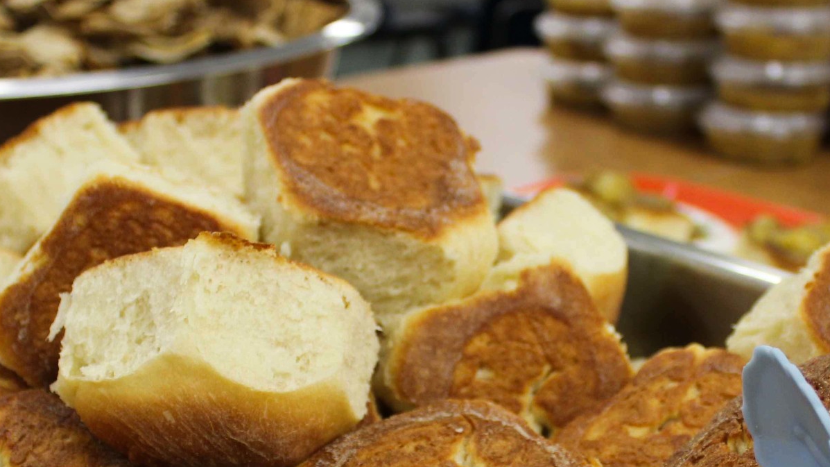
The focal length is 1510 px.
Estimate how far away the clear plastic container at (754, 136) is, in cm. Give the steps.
Edge pixels: (697, 121), (822, 138)
True size ≈ 8.4 cm
Size in the image = √((822 - 697)² + (138 - 121)²) = 126 px
Depth = focal length · true size / size in the image = 1510 · 8.4 / 126 = 100.7 cm
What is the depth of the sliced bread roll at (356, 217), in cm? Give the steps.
Edge pixels: (246, 200), (487, 200)
True size ≈ 8.8 cm
Size in the image = 487 - 246 = 241 px
Depth = focal length · true size / size in the image = 1510 · 8.8 / 241 = 55.1 cm
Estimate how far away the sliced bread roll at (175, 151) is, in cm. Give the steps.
Edge pixels: (120, 130), (242, 130)
True size ≈ 5.3 cm
Size in the image = 242 - 120 = 122 px
Depth = focal length · true size / size in the image = 1510 · 5.3 / 122 = 65.6 cm
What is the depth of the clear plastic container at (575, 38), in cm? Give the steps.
Edge pixels: (534, 21), (614, 31)
True size ≈ 5.9 cm
Size in the image = √((614 - 534)² + (31 - 21)²) = 81 px
Depth = focal length · true size / size in the image = 1510 · 5.9 / 81 = 110.0 cm
